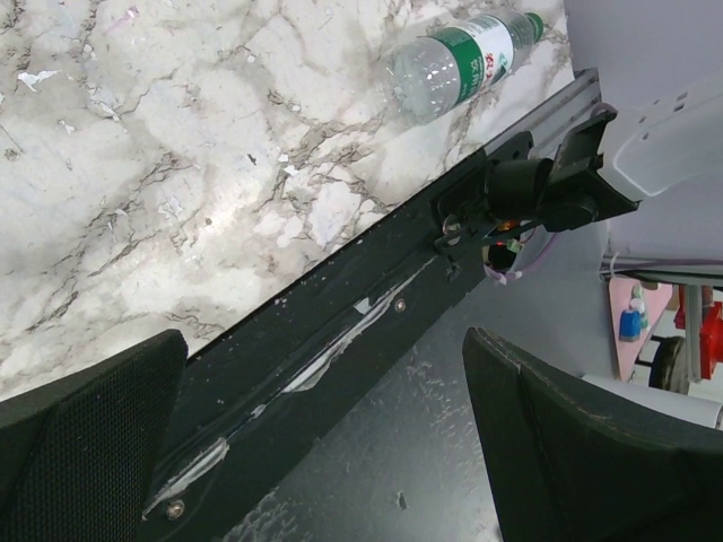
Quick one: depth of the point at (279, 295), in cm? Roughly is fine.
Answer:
It's about 36 cm away.
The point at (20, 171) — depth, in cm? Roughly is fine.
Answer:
Depth: 24 cm.
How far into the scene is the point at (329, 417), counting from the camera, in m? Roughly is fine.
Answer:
Estimated at 0.40 m.
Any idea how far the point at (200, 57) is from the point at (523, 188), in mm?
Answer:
320 mm
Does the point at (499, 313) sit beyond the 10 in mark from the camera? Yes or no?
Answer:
yes
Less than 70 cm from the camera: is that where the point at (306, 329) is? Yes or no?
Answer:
yes
